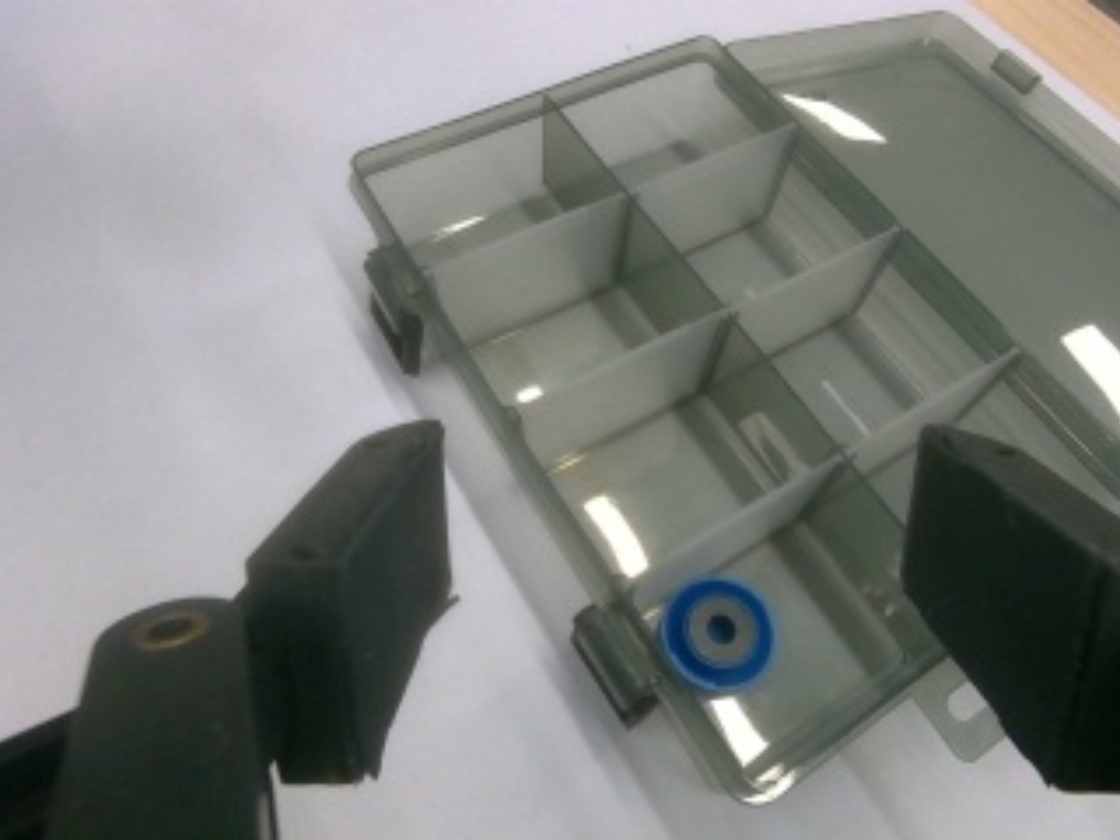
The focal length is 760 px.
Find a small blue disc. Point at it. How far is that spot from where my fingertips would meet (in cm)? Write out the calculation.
Where the fingertips would meet: at (667, 464), depth ≈ 11.2 cm
Small blue disc: at (715, 624), depth ≈ 19.8 cm
Ahead = object depth − fingertip depth = 19.8 − 11.2 = 8.6 cm
Right of the fingertips ≈ 1.9 cm
Down from the fingertips ≈ 4.7 cm
Total distance = √(ahead² + right² + down²) = √(8.6² + 1.9² + 4.7²) = 10.0 cm
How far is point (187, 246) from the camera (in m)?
0.25
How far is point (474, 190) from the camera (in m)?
0.24
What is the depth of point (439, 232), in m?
0.25
